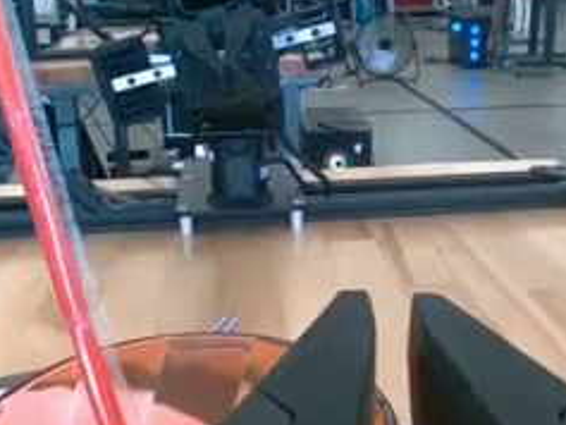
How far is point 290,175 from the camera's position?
82.0 cm

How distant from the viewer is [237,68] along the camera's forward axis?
23.35 inches

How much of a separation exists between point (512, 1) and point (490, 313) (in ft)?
15.327

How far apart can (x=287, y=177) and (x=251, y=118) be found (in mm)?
112

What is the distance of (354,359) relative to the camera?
82 mm

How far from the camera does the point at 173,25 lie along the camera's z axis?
23.14 inches

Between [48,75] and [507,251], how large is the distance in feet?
5.168

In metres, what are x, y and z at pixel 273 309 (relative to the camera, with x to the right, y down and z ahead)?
(-0.007, 0.074, 0.593)

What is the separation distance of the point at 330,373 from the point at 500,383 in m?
0.017

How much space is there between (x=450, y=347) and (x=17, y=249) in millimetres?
696

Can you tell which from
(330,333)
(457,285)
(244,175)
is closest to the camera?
(330,333)

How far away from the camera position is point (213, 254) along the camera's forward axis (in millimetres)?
709

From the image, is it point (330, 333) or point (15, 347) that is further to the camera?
point (15, 347)

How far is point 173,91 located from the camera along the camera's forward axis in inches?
24.81

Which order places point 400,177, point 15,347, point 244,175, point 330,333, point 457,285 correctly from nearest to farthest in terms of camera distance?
1. point 330,333
2. point 15,347
3. point 457,285
4. point 244,175
5. point 400,177

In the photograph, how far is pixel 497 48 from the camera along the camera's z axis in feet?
16.208

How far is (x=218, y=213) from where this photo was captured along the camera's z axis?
75.5 cm

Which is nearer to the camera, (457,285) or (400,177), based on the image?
(457,285)

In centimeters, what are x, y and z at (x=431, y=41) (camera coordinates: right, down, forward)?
(95.0, -109.2, 493.0)

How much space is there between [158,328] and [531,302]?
285 millimetres

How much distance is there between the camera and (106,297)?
0.621 meters

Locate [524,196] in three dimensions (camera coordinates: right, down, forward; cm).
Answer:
(25.7, -1.7, 81.6)

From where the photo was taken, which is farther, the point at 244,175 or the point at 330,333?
the point at 244,175
